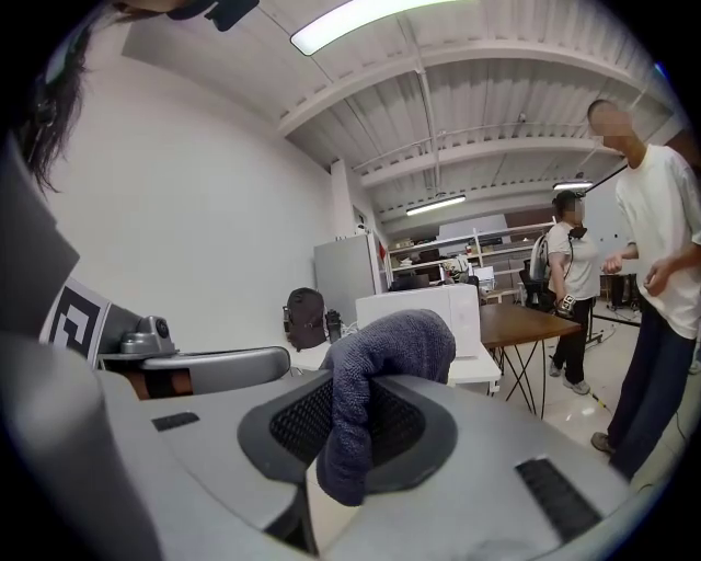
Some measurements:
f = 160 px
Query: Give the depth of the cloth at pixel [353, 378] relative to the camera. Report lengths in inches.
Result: Estimated at 3.4 inches.
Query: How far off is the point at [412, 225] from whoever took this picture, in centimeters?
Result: Approximately 389.5 centimeters.
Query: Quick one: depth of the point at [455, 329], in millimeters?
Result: It's 482 millimeters away.
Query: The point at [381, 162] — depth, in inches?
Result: Estimated at 86.3 inches.
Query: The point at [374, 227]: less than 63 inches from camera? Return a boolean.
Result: false
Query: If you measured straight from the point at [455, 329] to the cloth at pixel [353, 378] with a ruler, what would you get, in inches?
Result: Straight line: 20.9 inches.
